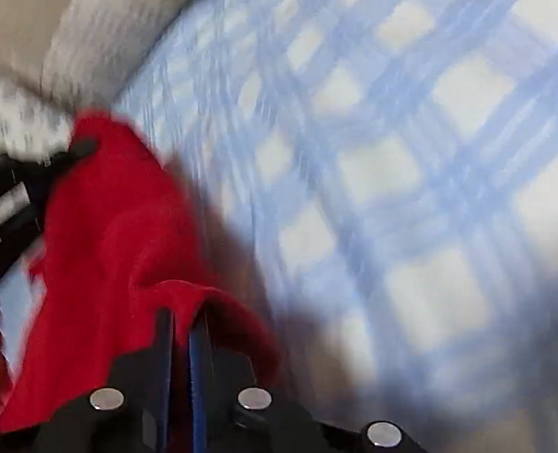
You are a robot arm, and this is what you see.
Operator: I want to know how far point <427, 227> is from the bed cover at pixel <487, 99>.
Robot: ~7 cm
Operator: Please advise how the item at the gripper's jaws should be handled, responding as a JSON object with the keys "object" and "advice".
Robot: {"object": "red cloth", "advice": "Grasp a fold of the fabric securely and move it slowly, so that it neither slips nor snags on the gripper."}
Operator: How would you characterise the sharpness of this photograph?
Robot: The photograph is noticeably blurred across much of the frame.
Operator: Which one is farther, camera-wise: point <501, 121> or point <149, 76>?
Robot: Point <149, 76> lies farther out.
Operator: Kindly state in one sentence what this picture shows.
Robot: The picture shows a piece of red cloth at the dark jaws of a gripper, beside a blue and white checked fabric surface, with a pale textile in the upper left corner.
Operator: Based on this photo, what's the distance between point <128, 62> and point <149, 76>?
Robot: It comes to 8 cm.
